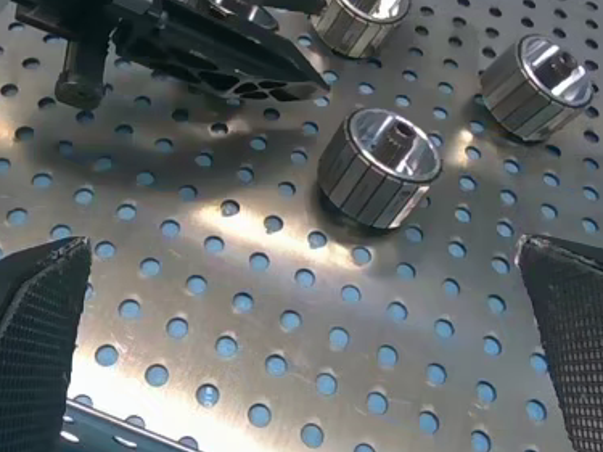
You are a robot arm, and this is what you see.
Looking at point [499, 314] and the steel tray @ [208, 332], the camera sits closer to the steel tray @ [208, 332].
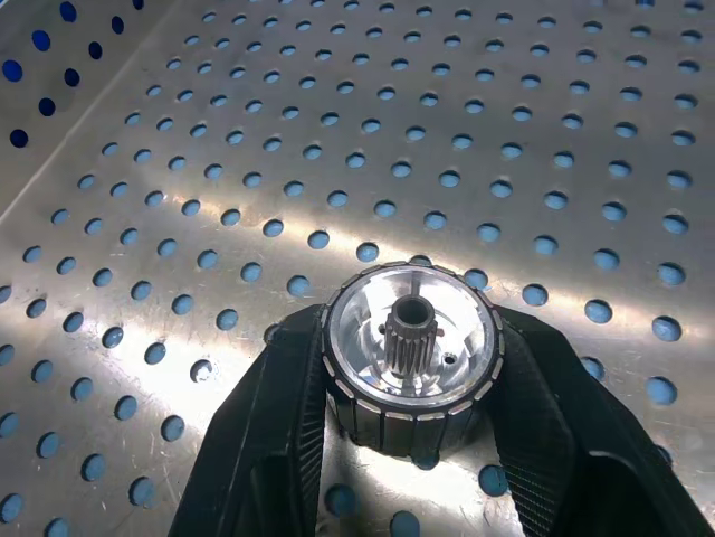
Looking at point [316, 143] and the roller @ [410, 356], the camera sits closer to the roller @ [410, 356].
